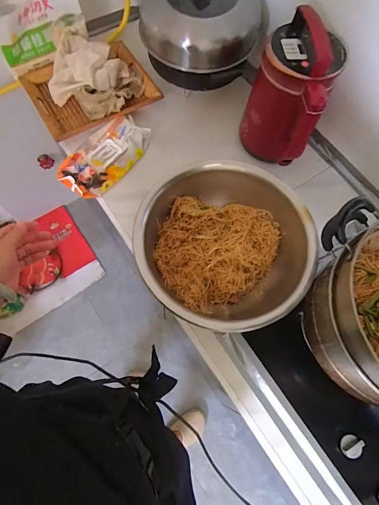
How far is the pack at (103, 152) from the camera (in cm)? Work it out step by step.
Endpoints: (72, 192), (144, 127)
Real span ≈ 25.8 cm
Span in pixels = √((144 − 72)² + (192 − 127)²) = 97 px
Focal length ≈ 310 px
Distance = focal length × real span ÷ span in pixels = 310 × 25.8 ÷ 97 = 82.5 cm
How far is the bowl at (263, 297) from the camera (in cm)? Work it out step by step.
Endpoints: (132, 247), (319, 247)
Real span ≈ 41.0 cm
Span in pixels = 319 − 132 = 187 px
Distance = focal length × real span ÷ span in pixels = 310 × 41.0 ÷ 187 = 68.0 cm
